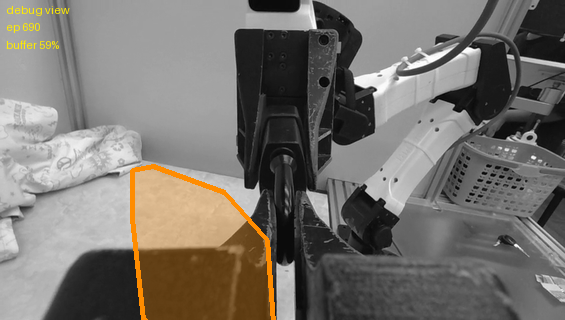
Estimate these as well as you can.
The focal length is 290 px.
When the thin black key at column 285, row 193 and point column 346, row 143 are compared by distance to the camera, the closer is the thin black key at column 285, row 193.
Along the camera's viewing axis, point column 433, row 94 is 39.9 centimetres out.
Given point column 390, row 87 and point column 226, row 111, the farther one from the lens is point column 226, row 111.
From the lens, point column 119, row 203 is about 59.9 centimetres away.
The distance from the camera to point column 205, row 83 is 74.7 centimetres.
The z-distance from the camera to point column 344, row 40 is 29.9 centimetres.
